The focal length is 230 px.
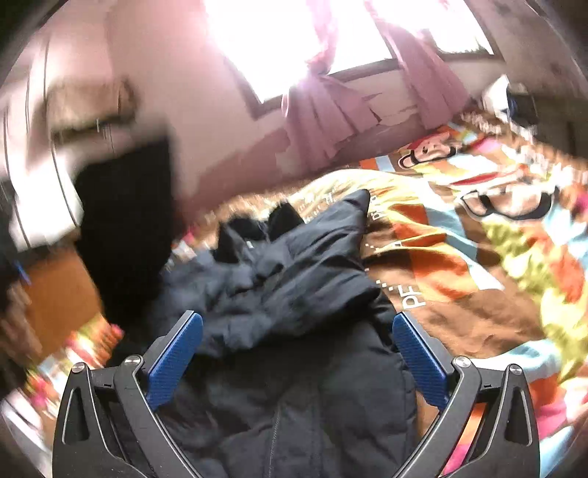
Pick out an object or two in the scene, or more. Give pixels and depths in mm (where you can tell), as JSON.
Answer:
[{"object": "bed cover", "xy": [478, 257]}, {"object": "jacket", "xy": [294, 294], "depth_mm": 242}]

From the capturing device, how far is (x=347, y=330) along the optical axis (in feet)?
0.659

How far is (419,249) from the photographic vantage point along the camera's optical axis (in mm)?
260

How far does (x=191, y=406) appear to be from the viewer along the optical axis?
0.187m

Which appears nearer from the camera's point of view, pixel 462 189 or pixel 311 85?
pixel 462 189

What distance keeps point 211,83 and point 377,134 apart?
1059mm

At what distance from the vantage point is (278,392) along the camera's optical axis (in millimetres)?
175

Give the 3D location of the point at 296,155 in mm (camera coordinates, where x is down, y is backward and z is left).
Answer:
(-517, -1206, -11)

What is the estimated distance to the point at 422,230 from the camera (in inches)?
11.68

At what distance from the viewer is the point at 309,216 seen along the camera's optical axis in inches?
22.59

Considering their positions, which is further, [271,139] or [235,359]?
[271,139]

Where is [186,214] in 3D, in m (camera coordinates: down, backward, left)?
(-0.243, -1.544, 0.805)

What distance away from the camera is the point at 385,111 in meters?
1.007

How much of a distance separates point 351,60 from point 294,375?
147.2 centimetres

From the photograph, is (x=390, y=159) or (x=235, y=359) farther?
(x=390, y=159)

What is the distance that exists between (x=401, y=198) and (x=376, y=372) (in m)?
0.341

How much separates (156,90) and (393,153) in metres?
1.650

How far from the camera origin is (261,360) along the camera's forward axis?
0.204m
